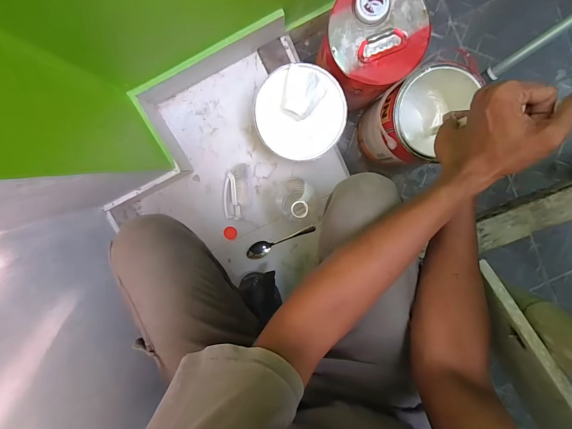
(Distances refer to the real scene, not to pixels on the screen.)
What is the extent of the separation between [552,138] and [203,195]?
0.61 m

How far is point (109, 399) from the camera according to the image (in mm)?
429

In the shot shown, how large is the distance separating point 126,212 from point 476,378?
26.58 inches

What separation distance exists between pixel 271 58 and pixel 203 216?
387 millimetres

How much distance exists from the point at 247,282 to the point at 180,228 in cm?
31.3

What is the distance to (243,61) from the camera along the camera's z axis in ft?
2.07

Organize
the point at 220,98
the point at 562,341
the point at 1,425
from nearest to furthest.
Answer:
the point at 1,425 < the point at 562,341 < the point at 220,98

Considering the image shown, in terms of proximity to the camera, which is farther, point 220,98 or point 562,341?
point 220,98

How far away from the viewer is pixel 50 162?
0.36 metres

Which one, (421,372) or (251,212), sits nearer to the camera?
(421,372)

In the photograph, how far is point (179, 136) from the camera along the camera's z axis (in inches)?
25.76

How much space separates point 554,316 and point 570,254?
653 millimetres

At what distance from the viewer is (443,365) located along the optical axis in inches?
13.06

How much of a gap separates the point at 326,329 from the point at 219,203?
1.502 feet

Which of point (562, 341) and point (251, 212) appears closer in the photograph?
point (562, 341)

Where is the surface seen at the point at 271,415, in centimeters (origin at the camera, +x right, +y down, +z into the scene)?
(-1.2, 16.8, 24.3)

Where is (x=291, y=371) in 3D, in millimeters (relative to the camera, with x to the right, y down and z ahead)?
(5, 146, 271)

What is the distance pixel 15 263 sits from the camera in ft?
1.22

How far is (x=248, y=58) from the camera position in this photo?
0.63 m

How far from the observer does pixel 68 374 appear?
0.38 meters

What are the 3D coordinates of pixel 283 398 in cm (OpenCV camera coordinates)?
(-0.2, 16.1, 25.3)

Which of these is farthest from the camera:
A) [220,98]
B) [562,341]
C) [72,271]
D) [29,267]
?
[220,98]

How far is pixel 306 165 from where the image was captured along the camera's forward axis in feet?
2.20
